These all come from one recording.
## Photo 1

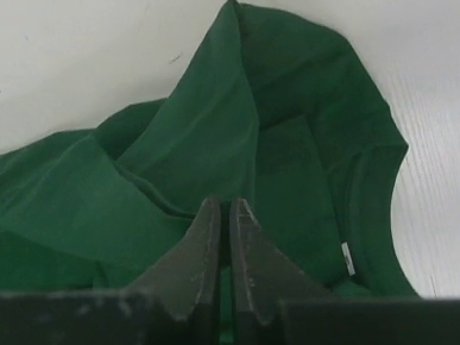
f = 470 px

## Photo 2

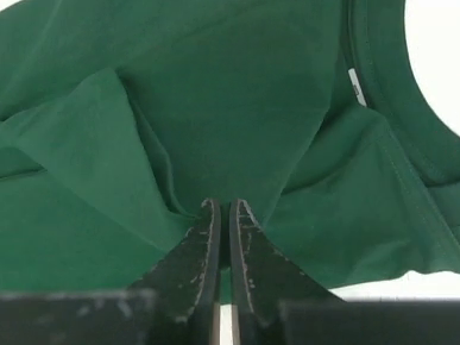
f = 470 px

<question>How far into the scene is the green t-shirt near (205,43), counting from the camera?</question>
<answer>About 280 millimetres</answer>
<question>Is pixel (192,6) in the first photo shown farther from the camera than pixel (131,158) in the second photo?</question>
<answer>Yes</answer>
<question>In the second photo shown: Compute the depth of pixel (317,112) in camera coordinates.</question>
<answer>About 271 millimetres</answer>
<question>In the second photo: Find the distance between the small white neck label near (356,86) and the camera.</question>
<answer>About 269 millimetres</answer>
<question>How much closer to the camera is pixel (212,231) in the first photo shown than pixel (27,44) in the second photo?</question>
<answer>213 millimetres</answer>
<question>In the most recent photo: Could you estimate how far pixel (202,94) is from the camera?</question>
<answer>About 293 millimetres</answer>
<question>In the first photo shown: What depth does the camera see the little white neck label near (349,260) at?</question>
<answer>About 325 millimetres</answer>
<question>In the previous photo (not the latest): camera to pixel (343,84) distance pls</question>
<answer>About 311 millimetres</answer>
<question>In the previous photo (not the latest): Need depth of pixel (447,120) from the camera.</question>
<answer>About 314 millimetres</answer>
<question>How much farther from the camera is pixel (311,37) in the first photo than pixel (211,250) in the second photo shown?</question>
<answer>215 millimetres</answer>
